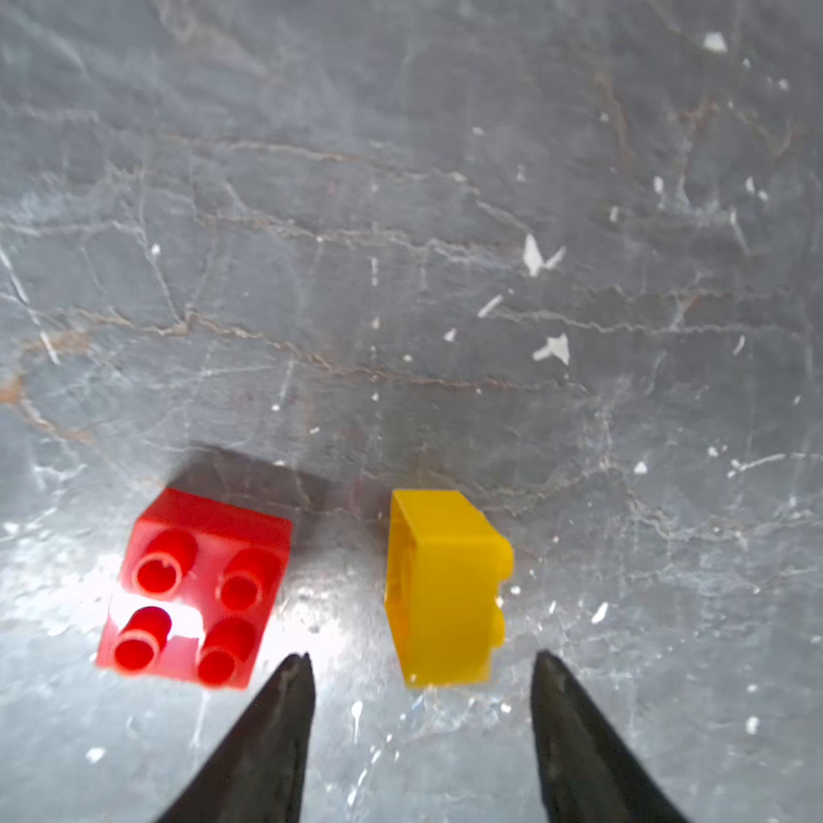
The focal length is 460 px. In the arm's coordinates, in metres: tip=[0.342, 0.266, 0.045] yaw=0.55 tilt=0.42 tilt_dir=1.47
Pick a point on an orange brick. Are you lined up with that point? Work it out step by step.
Orange brick: pixel (446, 590)
Spot straight below the gripper: (430, 673)
Error right in the picture: about 0.003 m
Error up in the picture: about 0.017 m
Picture right, in the arm's axes = (cos(yaw), sin(yaw)) = (cos(0.55), sin(0.55)) = (0.853, 0.523)
Picture up, in the arm's axes = (-sin(yaw), cos(yaw)) = (-0.523, 0.853)
Move = error right * picture right + error up * picture up = 0.003 * (0.853, 0.523) + 0.017 * (-0.523, 0.853) = (-0.006, 0.016) m
Target = tip + move = (0.342, 0.266) + (-0.006, 0.016) = (0.336, 0.282) m
Length of the move = sqrt((-0.006)^2 + 0.016^2) = 0.017 m
Lined up (within 0.02 m)? 0.017 < 0.02, so yes
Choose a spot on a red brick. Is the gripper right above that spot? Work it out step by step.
Red brick: pixel (197, 587)
Spot straight below the gripper: (430, 673)
Error right in the picture: about -0.047 m
Error up in the picture: about 0.016 m
Picture right, in the arm's axes = (cos(yaw), sin(yaw)) = (cos(0.55), sin(0.55)) = (0.853, 0.523)
Picture up, in the arm's axes = (-sin(yaw), cos(yaw)) = (-0.523, 0.853)
Move = error right * picture right + error up * picture up = -0.047 * (0.853, 0.523) + 0.016 * (-0.523, 0.853) = (-0.048, -0.011) m
Target = tip + move = (0.342, 0.266) + (-0.048, -0.011) = (0.294, 0.255) m
Length of the move = sqrt((-0.048)^2 + (-0.011)^2) = 0.049 m
Lined up (within 0.02 m)? 0.049 >= 0.02, so no
